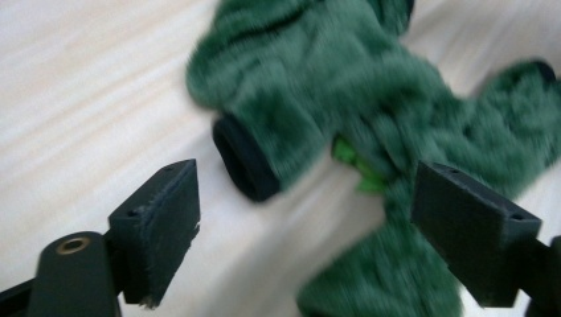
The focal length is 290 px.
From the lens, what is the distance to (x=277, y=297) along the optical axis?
14.0 cm

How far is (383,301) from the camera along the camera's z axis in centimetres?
10.8

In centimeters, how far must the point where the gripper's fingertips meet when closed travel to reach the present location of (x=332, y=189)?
6.0

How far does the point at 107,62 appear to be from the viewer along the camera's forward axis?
19.7 cm

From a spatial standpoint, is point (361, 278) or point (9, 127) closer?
point (361, 278)

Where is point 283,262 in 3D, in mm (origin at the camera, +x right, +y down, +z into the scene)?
(2, 53, 148)

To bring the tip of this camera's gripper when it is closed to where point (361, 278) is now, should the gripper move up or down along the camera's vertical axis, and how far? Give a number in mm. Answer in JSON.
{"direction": "down", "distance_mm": 40}

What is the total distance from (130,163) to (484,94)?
0.784 feet

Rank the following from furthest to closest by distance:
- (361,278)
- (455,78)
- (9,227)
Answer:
(455,78)
(9,227)
(361,278)

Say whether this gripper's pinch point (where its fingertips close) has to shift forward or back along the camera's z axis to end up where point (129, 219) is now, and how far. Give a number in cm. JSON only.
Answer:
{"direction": "back", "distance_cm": 5.0}

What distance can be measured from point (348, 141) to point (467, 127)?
70mm

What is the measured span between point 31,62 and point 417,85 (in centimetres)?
24.4

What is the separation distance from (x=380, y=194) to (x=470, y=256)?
100mm

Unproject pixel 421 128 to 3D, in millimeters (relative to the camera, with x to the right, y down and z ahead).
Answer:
(75, -16, 153)

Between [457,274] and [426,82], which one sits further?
[426,82]

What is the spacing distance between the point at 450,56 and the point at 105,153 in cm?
26.2

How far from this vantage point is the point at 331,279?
116 millimetres

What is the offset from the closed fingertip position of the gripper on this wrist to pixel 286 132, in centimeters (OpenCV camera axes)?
(-0.7, -2.1, 3.3)

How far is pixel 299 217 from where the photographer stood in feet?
0.52

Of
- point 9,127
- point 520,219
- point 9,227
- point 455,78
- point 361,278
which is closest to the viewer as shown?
point 520,219

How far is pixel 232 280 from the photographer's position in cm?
14.2

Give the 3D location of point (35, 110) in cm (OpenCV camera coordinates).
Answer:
(-15.1, -3.0, 17.5)

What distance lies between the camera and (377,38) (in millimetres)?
169

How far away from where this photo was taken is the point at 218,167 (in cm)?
16.8

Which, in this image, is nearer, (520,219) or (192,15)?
(520,219)

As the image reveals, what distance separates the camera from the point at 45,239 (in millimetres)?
142

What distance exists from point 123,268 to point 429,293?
0.11m
